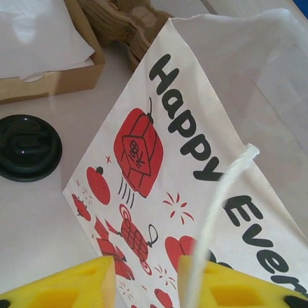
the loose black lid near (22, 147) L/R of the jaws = Left
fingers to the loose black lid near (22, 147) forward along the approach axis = 23.0 centimeters
